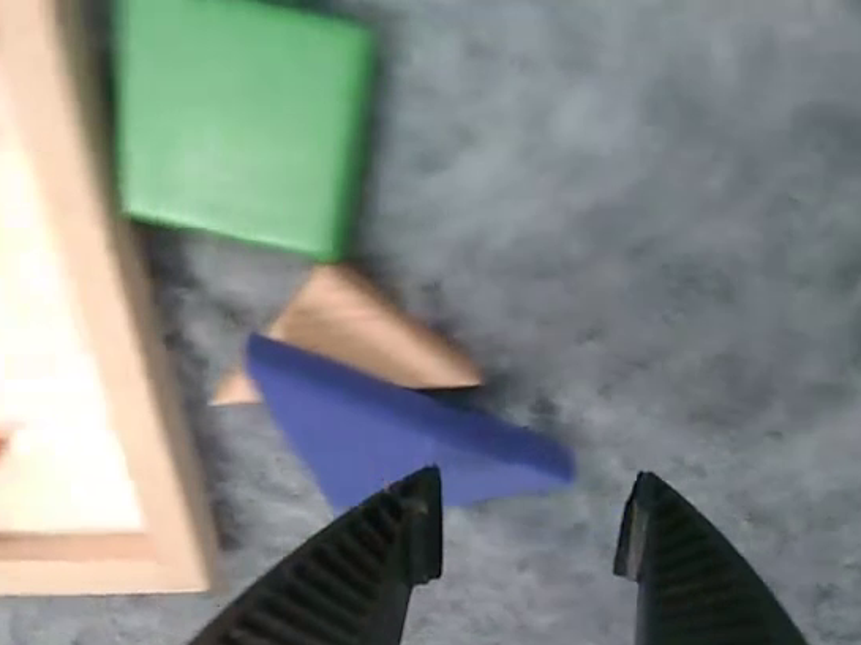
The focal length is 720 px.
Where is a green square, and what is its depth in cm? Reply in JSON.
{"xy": [244, 94], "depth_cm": 10.6}
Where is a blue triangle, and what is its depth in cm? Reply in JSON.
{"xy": [364, 430], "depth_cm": 12.5}
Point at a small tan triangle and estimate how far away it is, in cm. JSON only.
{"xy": [338, 316], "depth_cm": 12.4}
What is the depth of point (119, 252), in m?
0.121
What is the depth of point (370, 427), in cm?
12.5
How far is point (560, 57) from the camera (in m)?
0.110
